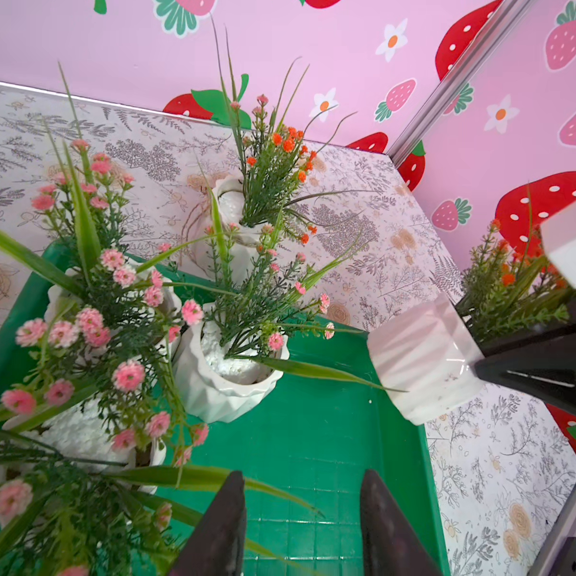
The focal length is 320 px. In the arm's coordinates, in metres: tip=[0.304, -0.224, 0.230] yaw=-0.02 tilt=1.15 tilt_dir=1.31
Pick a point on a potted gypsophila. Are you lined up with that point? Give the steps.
Potted gypsophila: at (73, 514)
Where the gripper would land if lowered vertically: (178, 522)
Offset right in the picture: about -0.062 m
Offset up in the picture: about -0.004 m
Picture right, in the arm's axes = (cos(yaw), sin(yaw)) = (cos(-0.02), sin(-0.02)) = (1.000, -0.020)
Picture up, in the arm's axes = (-sin(yaw), cos(yaw)) = (0.020, 1.000)
Move = offset right * picture right + offset up * picture up = -0.062 * (1.000, -0.020) + (-0.004) * (0.020, 1.000) = (-0.062, -0.003) m
Goal = tip + move = (0.304, -0.224) + (-0.062, -0.003) = (0.242, -0.227) m
Length of the move = sqrt((-0.062)^2 + (-0.003)^2) = 0.062 m
Lined up (within 0.02 m)? 0.062 >= 0.02, so no
